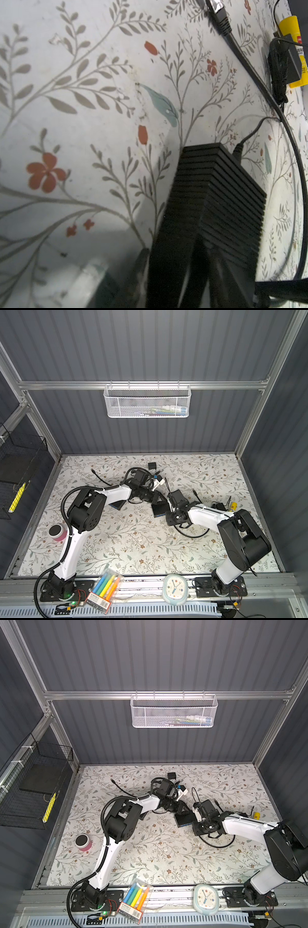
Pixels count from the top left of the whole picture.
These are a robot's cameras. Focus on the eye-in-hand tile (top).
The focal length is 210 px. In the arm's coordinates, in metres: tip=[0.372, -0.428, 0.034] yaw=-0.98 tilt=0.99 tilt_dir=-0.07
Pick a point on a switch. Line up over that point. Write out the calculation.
Switch: at (219, 188)
Spot straight below the gripper: (177, 262)
Offset right in the picture ≈ 0.024 m
Offset up in the picture ≈ 0.031 m
Picture right, in the arm's axes = (cos(yaw), sin(yaw)) = (cos(-0.98), sin(-0.98)) = (0.557, -0.830)
Picture up, in the arm's axes = (-sin(yaw), cos(yaw)) = (0.830, 0.557)
Move = offset right × picture right + offset up × picture up = 0.024 × (0.557, -0.830) + 0.031 × (0.830, 0.557) = (0.039, -0.003) m
Goal = tip + move = (0.372, -0.428) + (0.039, -0.003) = (0.411, -0.431) m
Distance to move = √(0.039² + (-0.003)²) = 0.039 m
Lined up before moving (within 0.02 m)? 0.039 ≥ 0.02, so no
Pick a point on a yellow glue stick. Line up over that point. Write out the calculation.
Yellow glue stick: at (289, 26)
Spot straight below the gripper: (177, 262)
Offset right in the picture ≈ 0.210 m
Offset up in the picture ≈ 0.246 m
Picture right, in the arm's axes = (cos(yaw), sin(yaw)) = (cos(-0.98), sin(-0.98)) = (0.557, -0.830)
Picture up, in the arm's axes = (-sin(yaw), cos(yaw)) = (0.830, 0.557)
Move = offset right × picture right + offset up × picture up = 0.210 × (0.557, -0.830) + 0.246 × (0.830, 0.557) = (0.321, -0.037) m
Goal = tip + move = (0.372, -0.428) + (0.321, -0.037) = (0.693, -0.465) m
Distance to move = √(0.321² + (-0.037)²) = 0.323 m
Lined up before moving (within 0.02 m)? 0.323 ≥ 0.02, so no
